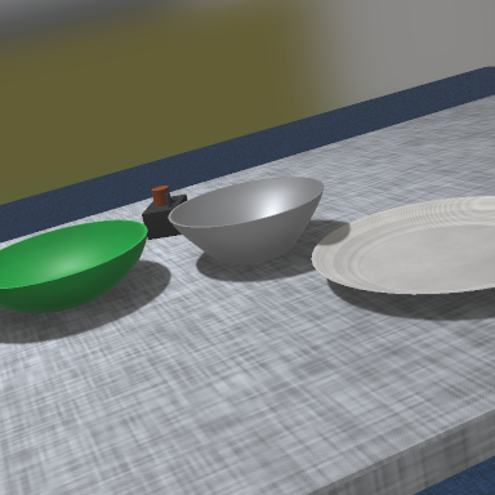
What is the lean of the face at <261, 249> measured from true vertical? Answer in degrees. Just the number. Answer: 39
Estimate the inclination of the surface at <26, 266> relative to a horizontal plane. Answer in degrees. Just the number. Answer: 48
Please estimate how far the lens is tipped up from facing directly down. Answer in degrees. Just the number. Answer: 72
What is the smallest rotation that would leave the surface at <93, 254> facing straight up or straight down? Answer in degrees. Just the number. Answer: 41
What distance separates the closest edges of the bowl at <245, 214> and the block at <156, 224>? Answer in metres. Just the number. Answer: 0.065
